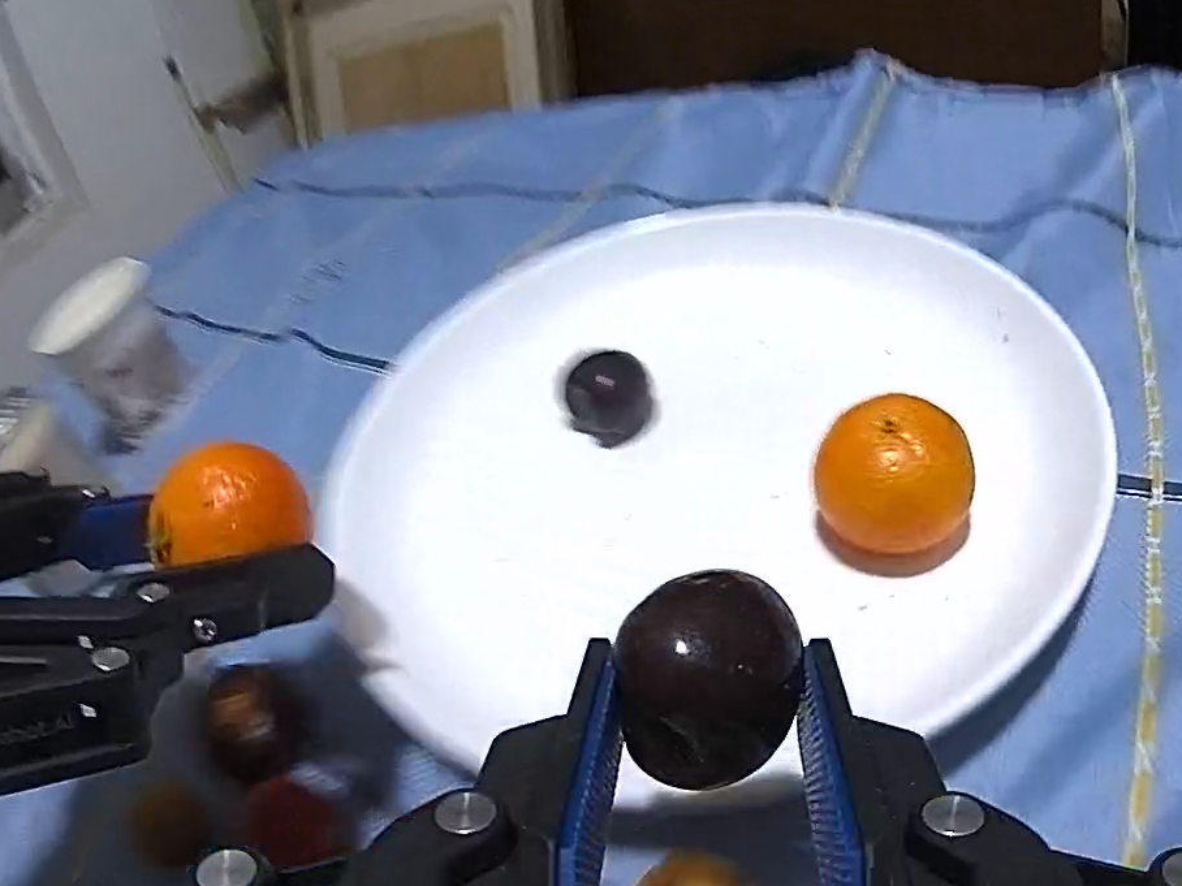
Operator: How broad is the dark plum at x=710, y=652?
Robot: 27 millimeters.
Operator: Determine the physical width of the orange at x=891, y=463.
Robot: 46 millimeters.
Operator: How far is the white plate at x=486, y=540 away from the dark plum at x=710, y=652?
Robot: 180 millimeters.
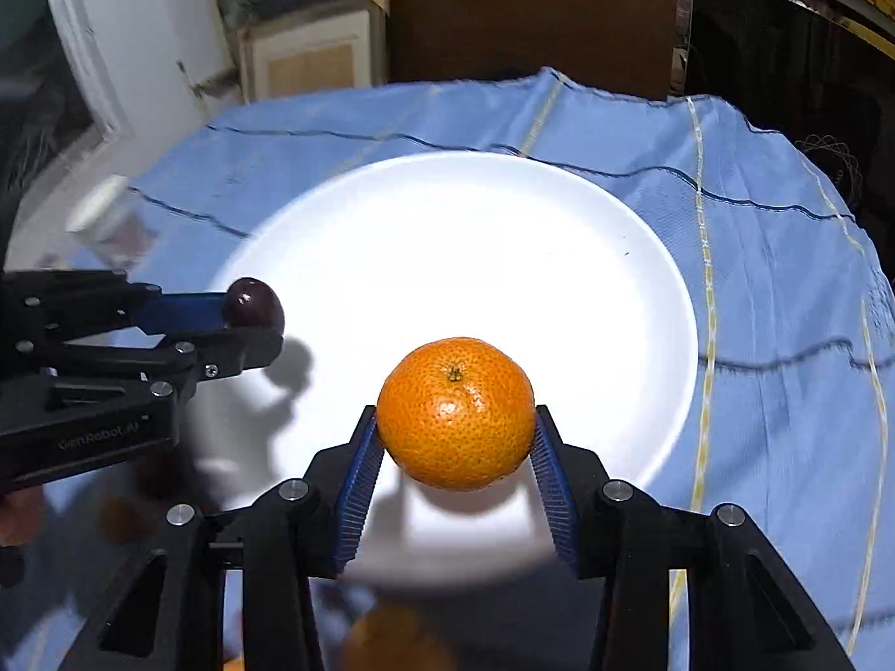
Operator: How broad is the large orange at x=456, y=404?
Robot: 45 millimeters.
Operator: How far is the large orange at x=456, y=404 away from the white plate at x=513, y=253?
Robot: 150 millimeters.
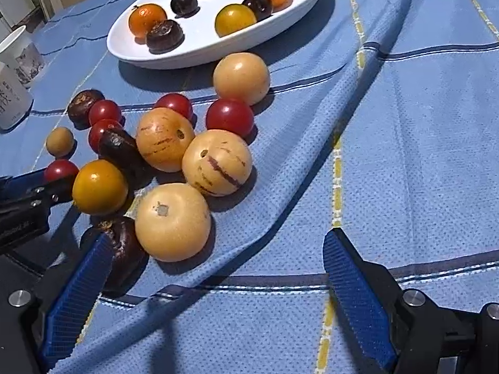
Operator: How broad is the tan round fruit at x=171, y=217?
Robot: 41 millimeters.
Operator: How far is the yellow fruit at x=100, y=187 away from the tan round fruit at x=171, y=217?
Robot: 65 millimeters.
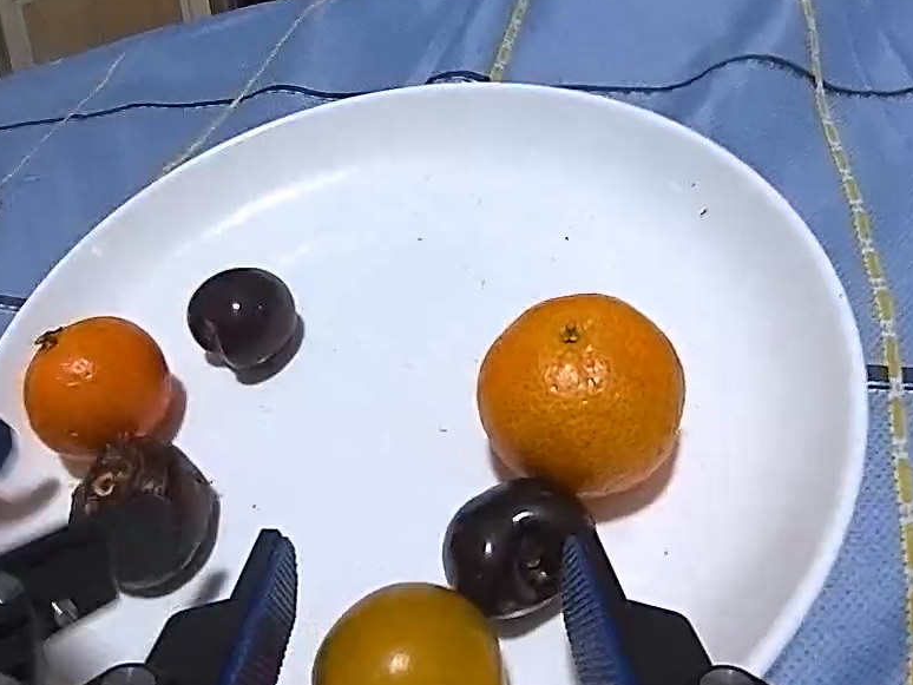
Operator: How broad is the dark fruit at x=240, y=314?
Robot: 32 millimeters.
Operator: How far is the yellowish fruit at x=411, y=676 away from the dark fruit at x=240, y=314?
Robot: 128 millimeters.
